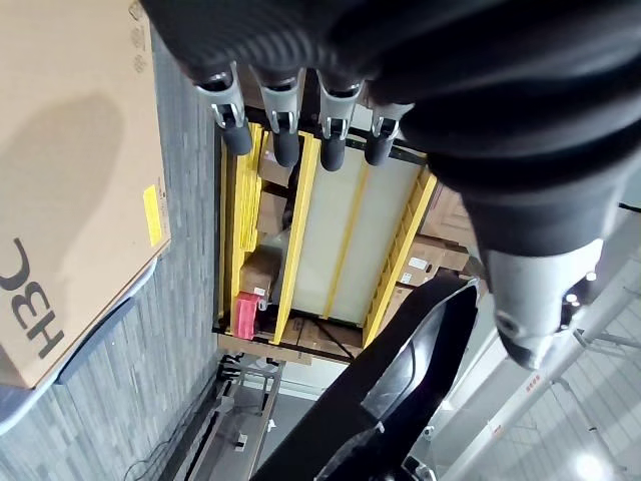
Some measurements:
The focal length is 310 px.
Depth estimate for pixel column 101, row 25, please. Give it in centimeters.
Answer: about 36.2 cm
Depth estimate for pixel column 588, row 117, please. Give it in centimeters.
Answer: about 7.1 cm
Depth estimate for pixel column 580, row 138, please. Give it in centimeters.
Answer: about 7.5 cm
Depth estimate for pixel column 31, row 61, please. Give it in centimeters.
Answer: about 28.9 cm
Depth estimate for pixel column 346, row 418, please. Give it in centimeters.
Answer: about 20.8 cm
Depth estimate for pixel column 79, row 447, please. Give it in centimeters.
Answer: about 129.4 cm
